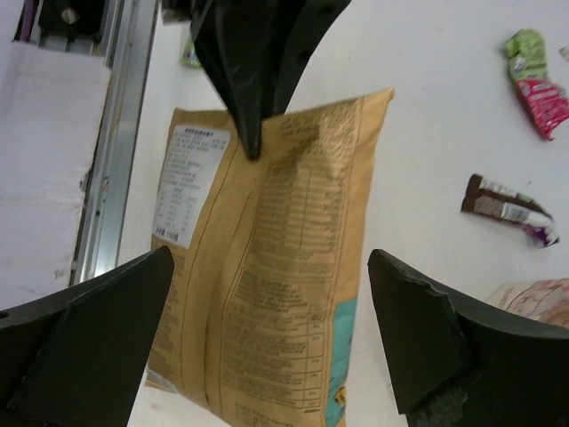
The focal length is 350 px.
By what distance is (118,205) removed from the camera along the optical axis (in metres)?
0.381

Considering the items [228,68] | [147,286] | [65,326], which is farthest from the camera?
[228,68]

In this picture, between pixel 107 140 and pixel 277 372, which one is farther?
pixel 107 140

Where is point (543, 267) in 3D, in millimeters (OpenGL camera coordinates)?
(342, -64, -455)

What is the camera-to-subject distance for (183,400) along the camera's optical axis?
340mm

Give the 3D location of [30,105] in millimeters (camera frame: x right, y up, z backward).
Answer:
(-289, 129, -392)

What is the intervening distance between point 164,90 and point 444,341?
434 mm

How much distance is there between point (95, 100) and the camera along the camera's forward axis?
40.6 centimetres

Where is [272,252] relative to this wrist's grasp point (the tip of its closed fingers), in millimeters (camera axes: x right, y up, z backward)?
(-1, -2, -48)

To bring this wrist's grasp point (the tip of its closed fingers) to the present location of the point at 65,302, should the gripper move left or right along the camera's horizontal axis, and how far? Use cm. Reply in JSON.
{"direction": "left", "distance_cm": 4.9}

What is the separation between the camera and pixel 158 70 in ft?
1.415

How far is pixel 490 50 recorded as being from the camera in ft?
1.783

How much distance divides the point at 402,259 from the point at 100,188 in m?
0.360

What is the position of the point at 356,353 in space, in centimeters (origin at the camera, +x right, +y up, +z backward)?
(8.0, -14.9, -38.3)

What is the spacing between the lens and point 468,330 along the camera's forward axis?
71mm

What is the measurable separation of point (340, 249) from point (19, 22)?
1.619 ft

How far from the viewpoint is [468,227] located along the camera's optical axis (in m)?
0.451

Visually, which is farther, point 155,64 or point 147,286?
point 155,64

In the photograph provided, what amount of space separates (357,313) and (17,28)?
0.531 m

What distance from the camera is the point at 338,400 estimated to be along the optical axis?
0.206m

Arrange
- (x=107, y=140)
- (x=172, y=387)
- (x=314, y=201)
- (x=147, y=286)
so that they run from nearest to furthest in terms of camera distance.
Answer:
(x=147, y=286) < (x=314, y=201) < (x=172, y=387) < (x=107, y=140)

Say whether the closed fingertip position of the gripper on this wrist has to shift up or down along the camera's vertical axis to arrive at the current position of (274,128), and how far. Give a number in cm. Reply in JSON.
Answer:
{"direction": "up", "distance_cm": 7.0}

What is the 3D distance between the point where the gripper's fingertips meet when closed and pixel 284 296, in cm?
5.1

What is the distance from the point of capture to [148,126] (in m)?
0.410

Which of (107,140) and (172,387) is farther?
(107,140)

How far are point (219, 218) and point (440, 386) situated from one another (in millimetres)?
177

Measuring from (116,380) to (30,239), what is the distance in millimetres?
328
